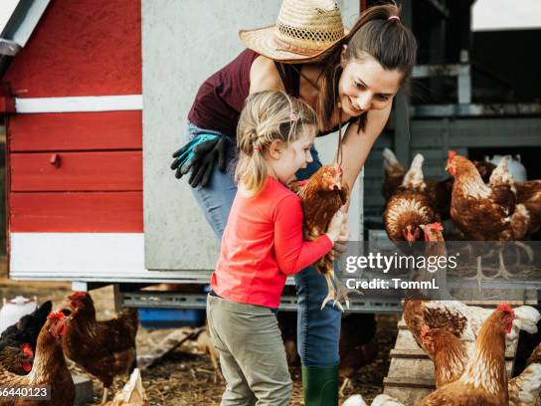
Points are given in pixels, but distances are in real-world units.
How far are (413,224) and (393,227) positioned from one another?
0.13 meters

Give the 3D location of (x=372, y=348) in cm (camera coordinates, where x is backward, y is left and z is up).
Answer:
(-446, -63, -90)

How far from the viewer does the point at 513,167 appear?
5.85m

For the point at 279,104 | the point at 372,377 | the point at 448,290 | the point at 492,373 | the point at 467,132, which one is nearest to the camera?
the point at 279,104

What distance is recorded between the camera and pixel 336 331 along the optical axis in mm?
2790

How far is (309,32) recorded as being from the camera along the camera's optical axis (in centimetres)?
264

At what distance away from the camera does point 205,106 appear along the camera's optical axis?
9.14ft

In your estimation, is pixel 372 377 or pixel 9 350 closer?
pixel 9 350

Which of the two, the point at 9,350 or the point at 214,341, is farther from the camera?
the point at 9,350

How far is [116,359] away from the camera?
432 cm

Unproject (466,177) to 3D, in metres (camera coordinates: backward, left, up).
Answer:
(-4.55, -1.25, 0.16)

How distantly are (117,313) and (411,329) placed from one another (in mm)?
1921

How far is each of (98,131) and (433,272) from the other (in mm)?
2108

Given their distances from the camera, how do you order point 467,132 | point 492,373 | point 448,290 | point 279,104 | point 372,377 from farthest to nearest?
point 467,132 > point 372,377 > point 448,290 > point 492,373 > point 279,104

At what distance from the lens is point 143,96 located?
397 cm

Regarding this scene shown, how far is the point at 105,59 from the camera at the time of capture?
4.26 metres

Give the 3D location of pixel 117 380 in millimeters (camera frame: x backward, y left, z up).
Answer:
(-4724, 999, -1162)

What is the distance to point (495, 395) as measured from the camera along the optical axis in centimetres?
284

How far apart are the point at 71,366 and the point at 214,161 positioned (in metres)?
2.82

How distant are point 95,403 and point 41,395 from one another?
949 mm

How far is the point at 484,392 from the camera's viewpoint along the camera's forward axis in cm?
283

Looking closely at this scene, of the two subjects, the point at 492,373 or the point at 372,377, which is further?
the point at 372,377

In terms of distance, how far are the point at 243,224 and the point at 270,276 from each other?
0.64 feet
